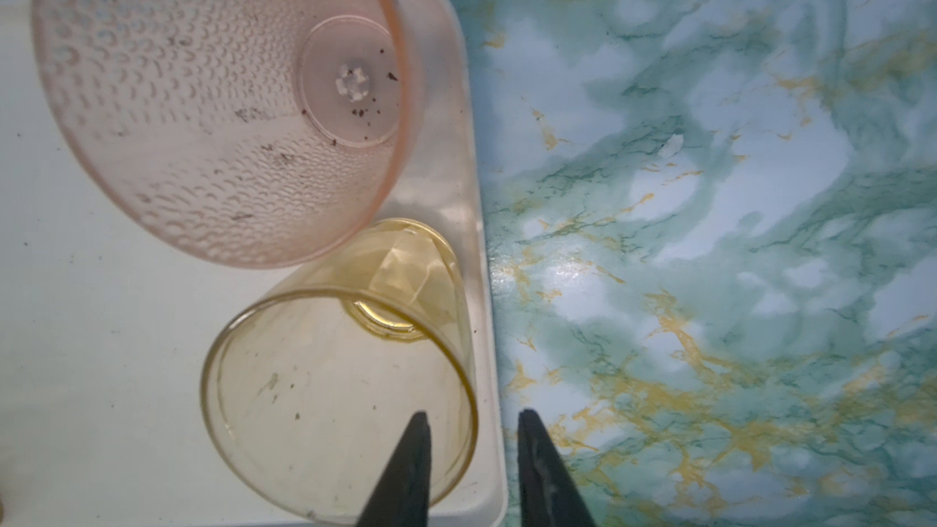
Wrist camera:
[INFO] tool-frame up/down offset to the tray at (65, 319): Down 3.7cm
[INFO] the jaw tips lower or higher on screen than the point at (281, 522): Higher
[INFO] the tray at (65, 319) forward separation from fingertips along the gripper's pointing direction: 8.4cm
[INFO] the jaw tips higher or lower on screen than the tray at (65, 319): Lower
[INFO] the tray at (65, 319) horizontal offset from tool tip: Left 19.8cm
